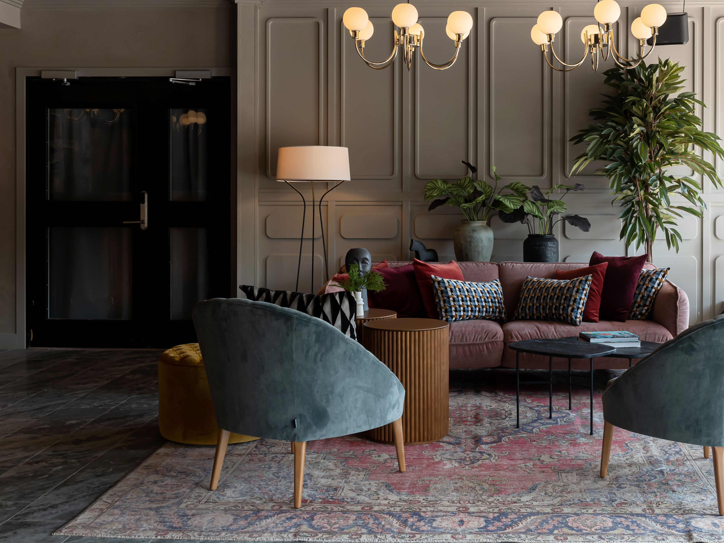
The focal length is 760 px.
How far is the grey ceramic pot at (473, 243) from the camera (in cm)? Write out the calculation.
Edge pixels: (473, 220), (473, 261)
Real size: about 30.9 cm
Size in the image = 261 - 220 = 41 px
Depth = focal length * real size / size in the image = 760 * 30.9 / 41 = 572.8 cm
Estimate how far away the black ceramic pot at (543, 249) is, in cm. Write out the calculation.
Edge pixels: (522, 248), (559, 248)
Real size: about 27.2 cm
Size in the image = 559 - 522 = 37 px
Depth = focal length * real size / size in the image = 760 * 27.2 / 37 = 558.7 cm
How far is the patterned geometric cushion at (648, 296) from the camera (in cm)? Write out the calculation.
Edge pixels: (655, 268), (637, 320)
Real size: about 35.3 cm
Size in the image = sqrt((655 - 637)^2 + (320 - 268)^2) = 55 px
Depth = focal length * real size / size in the image = 760 * 35.3 / 55 = 487.8 cm
